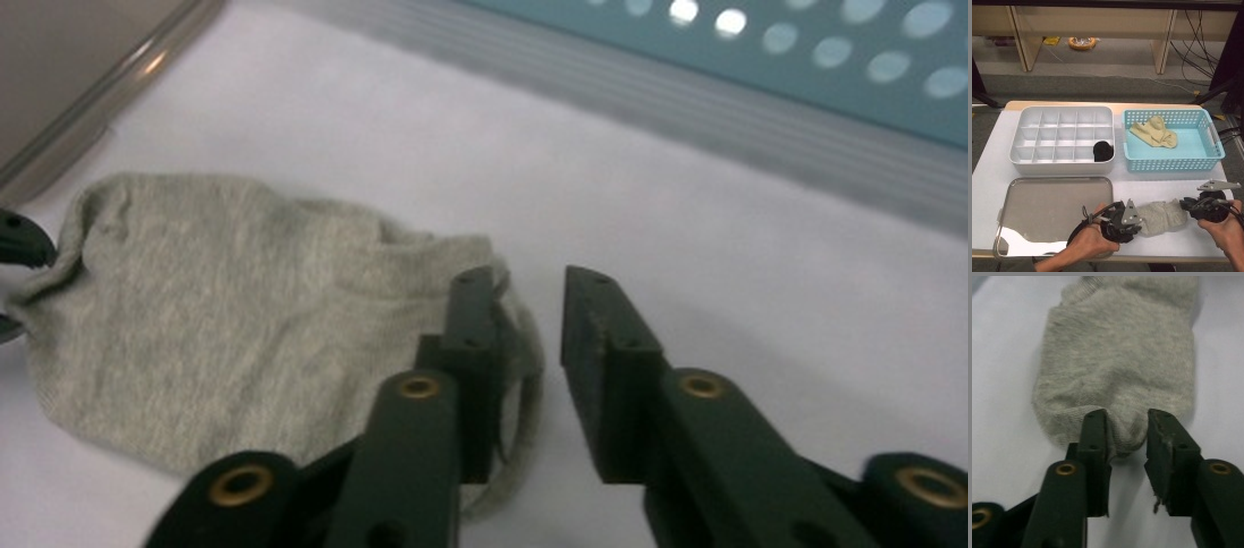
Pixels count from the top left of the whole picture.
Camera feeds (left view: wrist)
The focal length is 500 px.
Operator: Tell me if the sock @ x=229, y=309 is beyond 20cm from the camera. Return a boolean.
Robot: False
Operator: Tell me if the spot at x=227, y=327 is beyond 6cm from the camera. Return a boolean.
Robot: True
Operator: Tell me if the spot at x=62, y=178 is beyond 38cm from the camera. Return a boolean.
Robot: False
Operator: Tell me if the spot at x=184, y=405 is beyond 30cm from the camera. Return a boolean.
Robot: False
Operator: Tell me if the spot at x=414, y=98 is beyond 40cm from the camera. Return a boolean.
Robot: False
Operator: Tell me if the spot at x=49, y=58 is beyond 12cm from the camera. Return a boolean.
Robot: True
